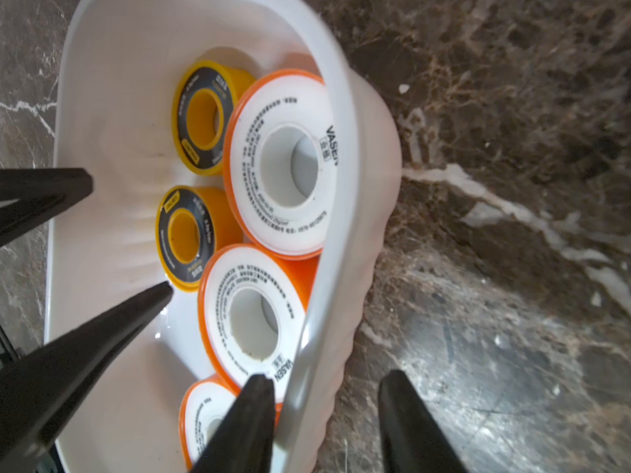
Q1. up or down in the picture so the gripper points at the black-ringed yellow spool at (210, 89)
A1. Up

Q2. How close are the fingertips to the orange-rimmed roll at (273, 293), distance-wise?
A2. 2.2 in

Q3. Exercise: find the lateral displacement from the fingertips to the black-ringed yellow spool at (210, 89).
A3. Left by 2.3 in

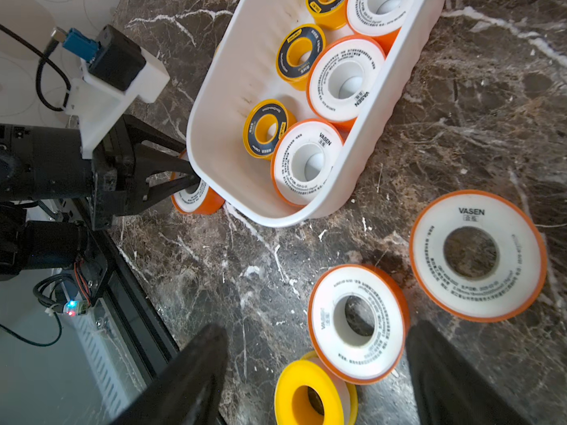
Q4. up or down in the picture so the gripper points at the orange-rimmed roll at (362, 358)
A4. Down

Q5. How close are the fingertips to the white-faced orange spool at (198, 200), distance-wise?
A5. 9.3 in

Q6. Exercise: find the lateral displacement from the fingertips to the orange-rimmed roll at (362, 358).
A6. Right by 1.2 in

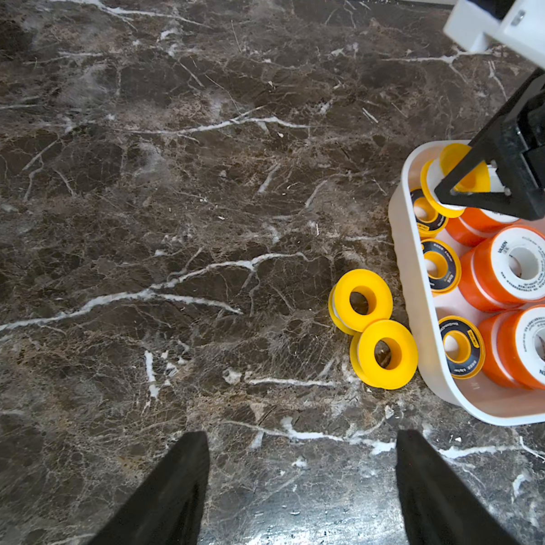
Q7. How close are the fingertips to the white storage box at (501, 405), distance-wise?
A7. 10.3 in

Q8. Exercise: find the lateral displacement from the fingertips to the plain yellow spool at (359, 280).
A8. Right by 2.3 in

